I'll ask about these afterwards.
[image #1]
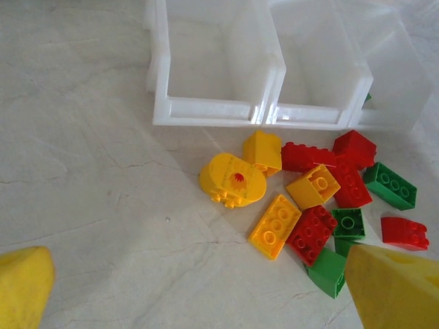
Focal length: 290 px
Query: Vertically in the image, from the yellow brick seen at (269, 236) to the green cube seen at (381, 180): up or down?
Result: up
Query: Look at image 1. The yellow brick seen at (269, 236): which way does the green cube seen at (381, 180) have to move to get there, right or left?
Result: left
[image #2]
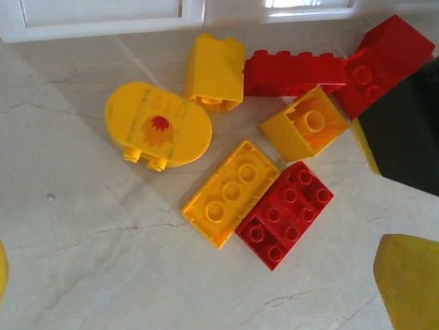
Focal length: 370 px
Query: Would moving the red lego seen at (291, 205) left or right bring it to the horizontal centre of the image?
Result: left
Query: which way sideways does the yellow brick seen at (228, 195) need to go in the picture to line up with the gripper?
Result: left
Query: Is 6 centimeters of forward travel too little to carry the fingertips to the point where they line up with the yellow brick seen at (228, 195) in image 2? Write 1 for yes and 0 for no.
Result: 1
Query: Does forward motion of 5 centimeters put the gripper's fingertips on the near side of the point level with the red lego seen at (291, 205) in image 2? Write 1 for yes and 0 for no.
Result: 1
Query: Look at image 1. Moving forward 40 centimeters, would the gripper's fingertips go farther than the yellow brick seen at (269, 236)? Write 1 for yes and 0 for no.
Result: 1
